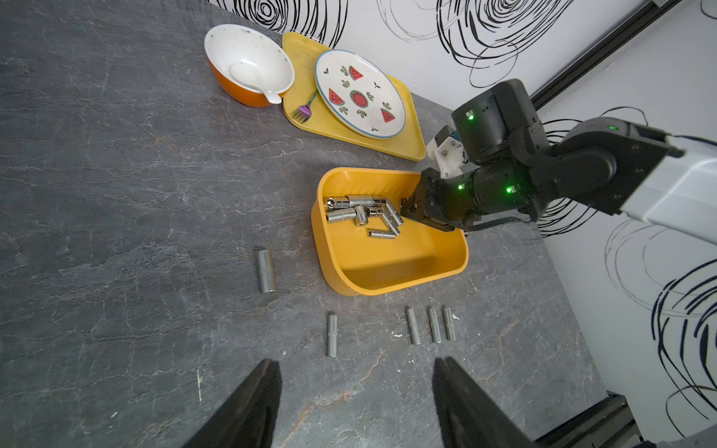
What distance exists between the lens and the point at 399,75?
2.062 ft

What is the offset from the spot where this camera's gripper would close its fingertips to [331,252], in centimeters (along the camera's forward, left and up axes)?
(19.2, 2.9, 2.3)

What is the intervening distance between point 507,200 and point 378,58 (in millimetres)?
478

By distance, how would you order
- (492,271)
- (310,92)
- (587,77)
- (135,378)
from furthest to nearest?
(587,77)
(492,271)
(310,92)
(135,378)

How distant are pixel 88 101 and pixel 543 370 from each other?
2.602ft

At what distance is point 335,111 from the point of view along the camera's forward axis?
443mm

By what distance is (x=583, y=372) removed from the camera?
53.3 cm

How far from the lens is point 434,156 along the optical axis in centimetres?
39.0

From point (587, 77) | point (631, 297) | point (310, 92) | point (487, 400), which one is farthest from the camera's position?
point (587, 77)

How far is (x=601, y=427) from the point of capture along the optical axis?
0.479 m

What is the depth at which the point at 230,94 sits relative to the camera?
14.15 inches

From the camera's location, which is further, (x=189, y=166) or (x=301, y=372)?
(x=189, y=166)

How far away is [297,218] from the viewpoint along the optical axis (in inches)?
13.91

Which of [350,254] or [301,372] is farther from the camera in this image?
[350,254]

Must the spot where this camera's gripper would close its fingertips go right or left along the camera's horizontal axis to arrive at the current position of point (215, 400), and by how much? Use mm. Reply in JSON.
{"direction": "left", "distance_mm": 134}

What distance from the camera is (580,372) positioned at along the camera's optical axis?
528 mm

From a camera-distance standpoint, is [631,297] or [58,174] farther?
[631,297]

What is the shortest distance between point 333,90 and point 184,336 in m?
0.434

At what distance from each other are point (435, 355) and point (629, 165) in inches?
11.93

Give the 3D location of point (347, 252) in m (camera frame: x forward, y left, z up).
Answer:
(0.365, 0.013, -0.035)

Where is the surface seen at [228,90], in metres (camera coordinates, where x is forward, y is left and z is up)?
(0.347, 0.177, 0.177)

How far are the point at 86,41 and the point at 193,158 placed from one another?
185 mm

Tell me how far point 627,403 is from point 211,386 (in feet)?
2.741

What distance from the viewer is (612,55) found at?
0.623 metres

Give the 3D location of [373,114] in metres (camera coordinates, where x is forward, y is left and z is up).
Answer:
(0.511, -0.036, 0.216)

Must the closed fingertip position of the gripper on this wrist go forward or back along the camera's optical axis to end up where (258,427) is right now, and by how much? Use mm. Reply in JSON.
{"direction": "back", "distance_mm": 18}

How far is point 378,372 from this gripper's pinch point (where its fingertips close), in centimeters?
26.3
